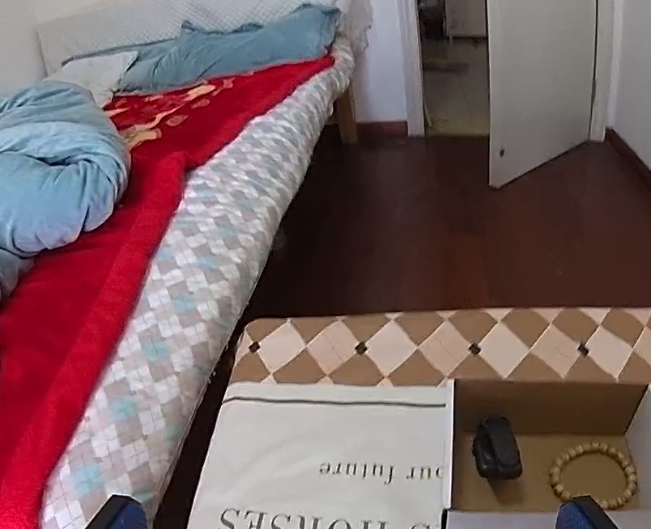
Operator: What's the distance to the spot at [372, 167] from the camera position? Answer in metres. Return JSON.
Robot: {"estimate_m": 2.02}
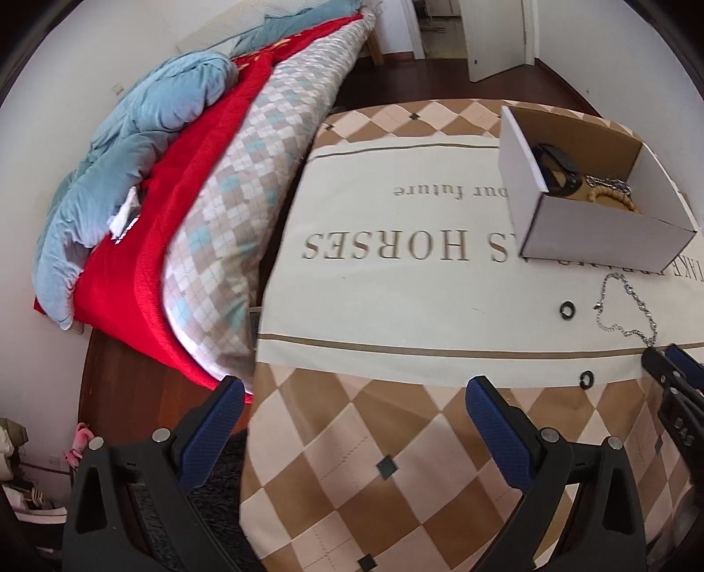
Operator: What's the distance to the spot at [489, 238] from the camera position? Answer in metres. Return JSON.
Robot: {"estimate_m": 0.20}
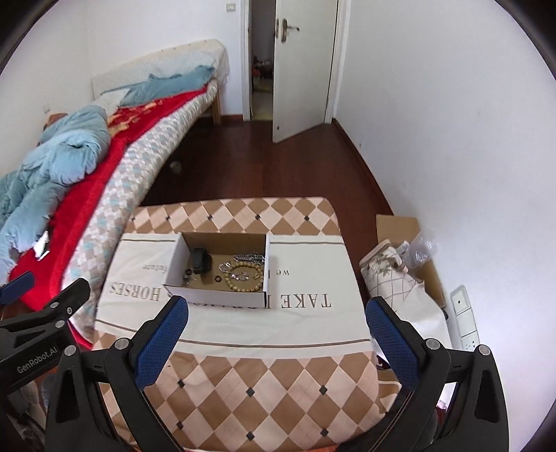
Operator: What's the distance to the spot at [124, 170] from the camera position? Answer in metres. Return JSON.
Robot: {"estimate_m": 0.63}
